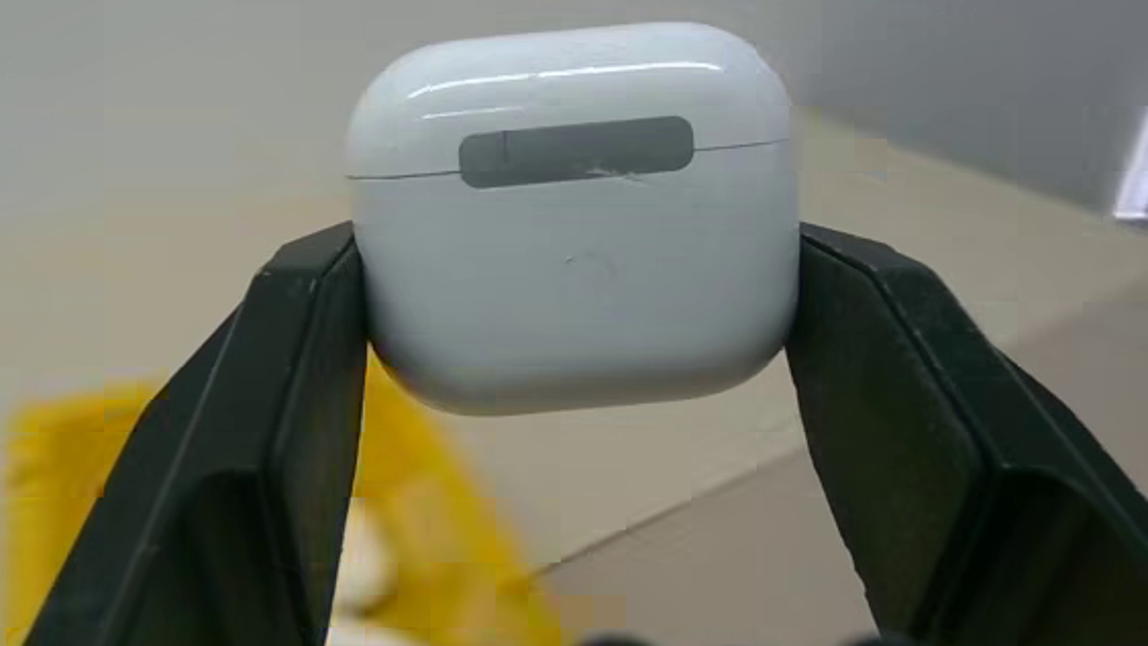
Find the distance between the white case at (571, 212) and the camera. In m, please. 0.084 m.
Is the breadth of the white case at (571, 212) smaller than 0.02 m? No.
